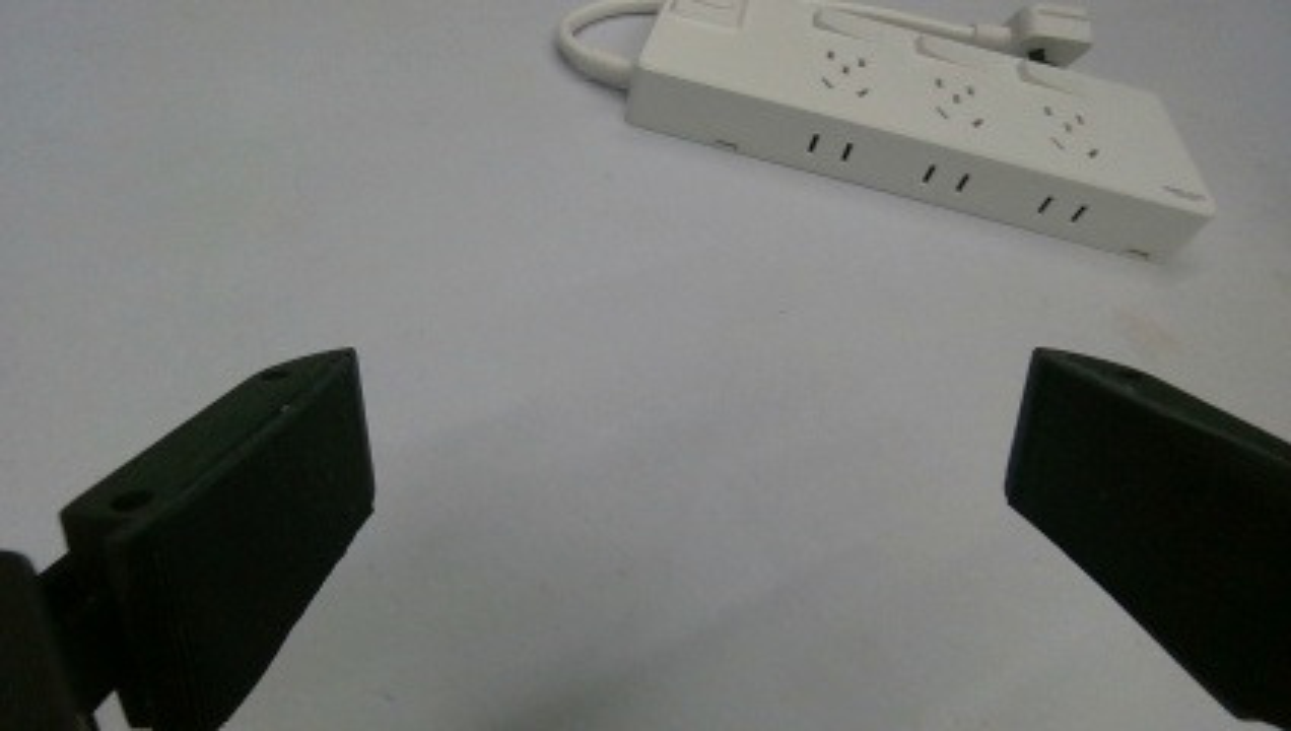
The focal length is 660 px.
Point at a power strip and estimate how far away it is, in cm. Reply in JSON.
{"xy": [796, 83], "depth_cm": 24.1}
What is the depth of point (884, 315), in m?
0.208
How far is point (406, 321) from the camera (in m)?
0.183
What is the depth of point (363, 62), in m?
0.254
